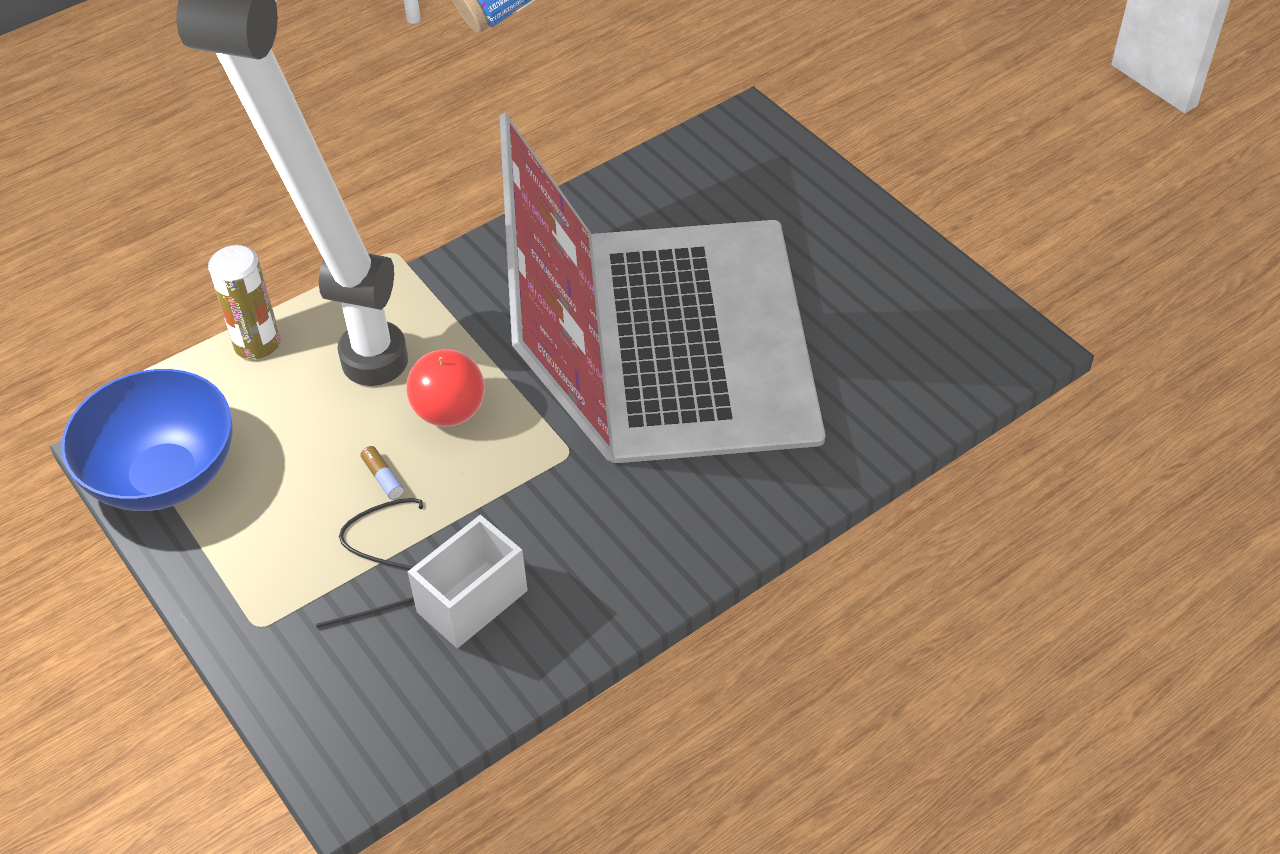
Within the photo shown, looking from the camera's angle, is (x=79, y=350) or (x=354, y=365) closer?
(x=354, y=365)

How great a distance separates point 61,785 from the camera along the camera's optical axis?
2209 mm

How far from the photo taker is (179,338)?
2.731 metres

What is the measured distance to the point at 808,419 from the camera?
1.732 meters

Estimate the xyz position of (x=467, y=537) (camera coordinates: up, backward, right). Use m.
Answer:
(-0.108, -1.582, -0.168)

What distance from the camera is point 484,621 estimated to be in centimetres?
158.4

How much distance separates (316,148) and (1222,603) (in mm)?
1521

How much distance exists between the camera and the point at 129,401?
173.1 centimetres

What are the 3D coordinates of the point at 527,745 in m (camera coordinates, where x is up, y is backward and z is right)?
(-0.438, -2.234, -0.155)

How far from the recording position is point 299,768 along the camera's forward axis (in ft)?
4.906

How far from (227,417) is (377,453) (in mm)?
160

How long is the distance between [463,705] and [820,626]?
0.918m

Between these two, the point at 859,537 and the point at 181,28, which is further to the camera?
the point at 859,537

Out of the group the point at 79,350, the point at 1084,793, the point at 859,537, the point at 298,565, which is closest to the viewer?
the point at 298,565

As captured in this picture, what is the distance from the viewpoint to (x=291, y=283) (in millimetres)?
2808

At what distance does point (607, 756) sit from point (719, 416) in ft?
2.237

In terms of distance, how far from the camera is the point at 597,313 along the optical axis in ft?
6.003
